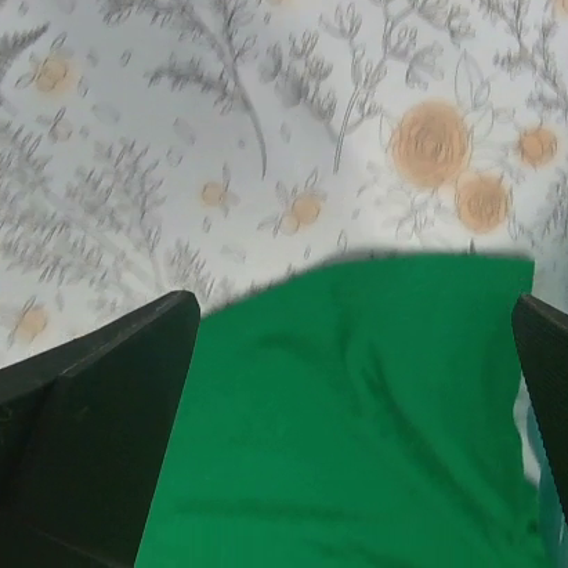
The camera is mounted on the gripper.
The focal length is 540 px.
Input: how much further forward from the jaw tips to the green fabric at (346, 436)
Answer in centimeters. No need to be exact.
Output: 2 cm
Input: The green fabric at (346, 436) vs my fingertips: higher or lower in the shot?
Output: lower
